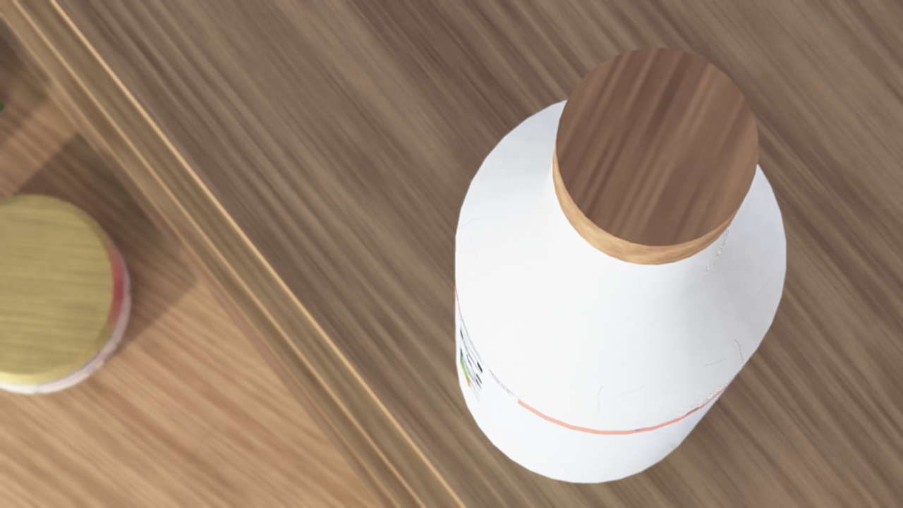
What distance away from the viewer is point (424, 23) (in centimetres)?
64.4

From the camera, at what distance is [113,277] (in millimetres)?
1195

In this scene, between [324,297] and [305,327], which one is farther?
[305,327]

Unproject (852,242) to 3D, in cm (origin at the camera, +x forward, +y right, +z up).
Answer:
(63.5, 9.3, 0.3)

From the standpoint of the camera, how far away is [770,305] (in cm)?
48.9

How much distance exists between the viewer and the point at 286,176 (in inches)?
25.13

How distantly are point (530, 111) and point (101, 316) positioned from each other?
581 mm

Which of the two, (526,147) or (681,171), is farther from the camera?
(526,147)

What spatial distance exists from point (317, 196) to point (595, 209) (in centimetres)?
24.2

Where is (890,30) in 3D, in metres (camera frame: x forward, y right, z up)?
(0.644, 0.103, 0.053)

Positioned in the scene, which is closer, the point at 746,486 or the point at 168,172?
the point at 746,486

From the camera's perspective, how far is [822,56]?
25.30 inches

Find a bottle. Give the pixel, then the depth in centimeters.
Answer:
(616,267), 42.7 centimeters

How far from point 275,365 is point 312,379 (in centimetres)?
19.5

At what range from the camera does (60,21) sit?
84.1cm

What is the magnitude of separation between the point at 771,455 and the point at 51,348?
61.5cm

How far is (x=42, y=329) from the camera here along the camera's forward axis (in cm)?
119.1

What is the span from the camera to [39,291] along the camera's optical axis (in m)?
1.194
